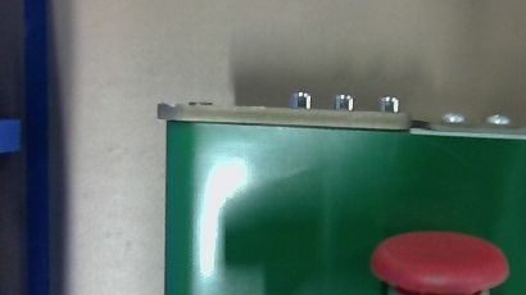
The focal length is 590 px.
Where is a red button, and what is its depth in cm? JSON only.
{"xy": [435, 267], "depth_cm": 18.0}
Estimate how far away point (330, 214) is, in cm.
19.4
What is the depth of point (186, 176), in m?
0.193
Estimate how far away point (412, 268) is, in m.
0.182
